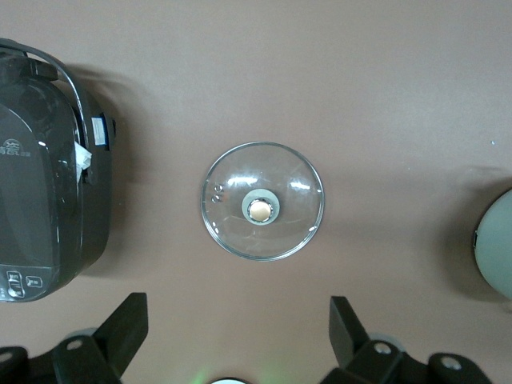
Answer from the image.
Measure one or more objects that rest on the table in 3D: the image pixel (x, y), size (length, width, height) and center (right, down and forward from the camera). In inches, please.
glass pot lid: [262, 201]; [9.3, 9.2, 2.1]; [0.5, 1.1, 23.2] in

